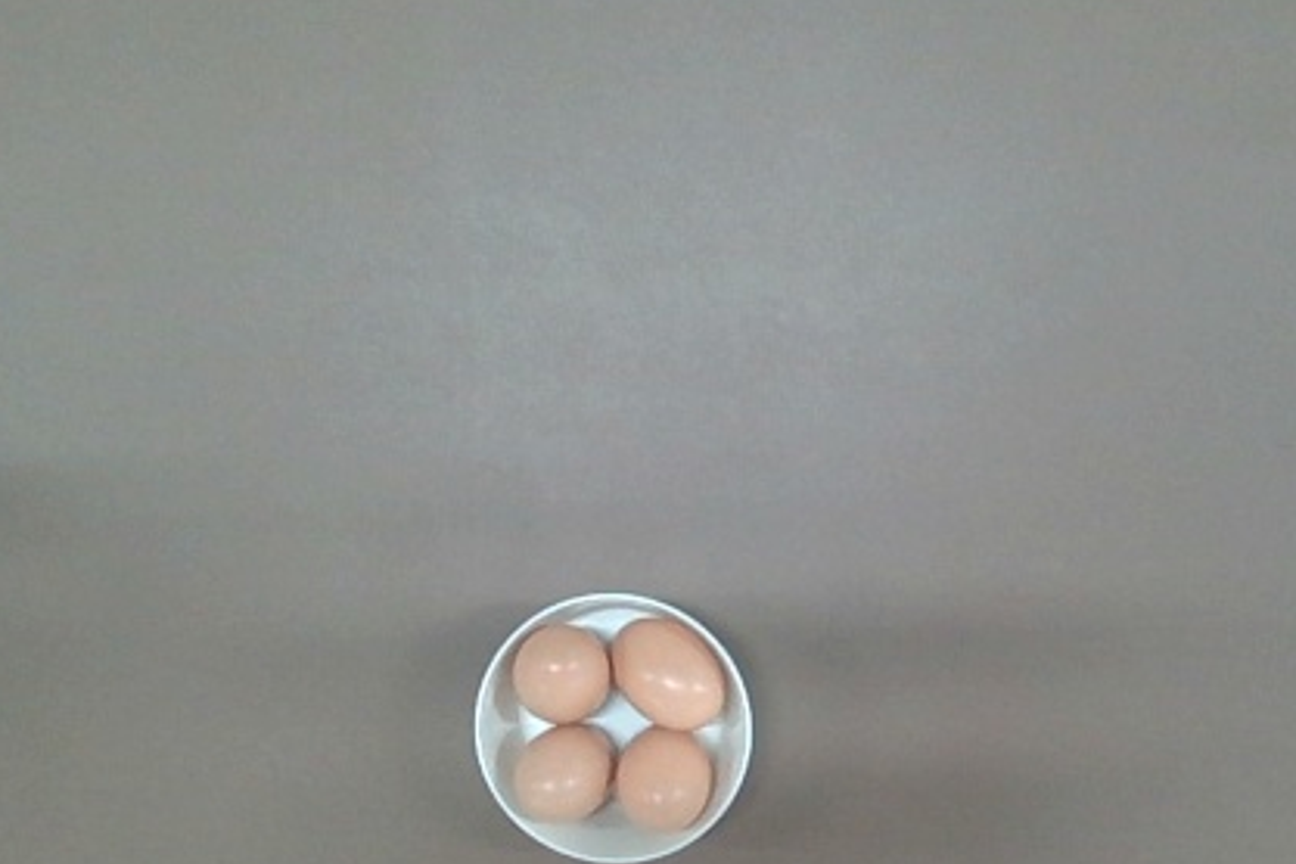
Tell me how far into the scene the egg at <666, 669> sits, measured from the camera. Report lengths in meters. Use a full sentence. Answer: The distance between the lens and the egg at <666, 669> is 0.517 m.
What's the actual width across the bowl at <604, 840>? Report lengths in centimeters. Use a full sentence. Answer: In reality, the bowl at <604, 840> is 12.1 cm wide.
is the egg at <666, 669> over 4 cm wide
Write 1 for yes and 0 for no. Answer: 1
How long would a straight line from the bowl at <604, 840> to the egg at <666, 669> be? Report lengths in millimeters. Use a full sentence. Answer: Taking depth into account, the bowl at <604, 840> and the egg at <666, 669> are 84 mm apart.
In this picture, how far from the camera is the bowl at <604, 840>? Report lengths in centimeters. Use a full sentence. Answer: From where the picture was taken, the bowl at <604, 840> is about 53.6 cm away.
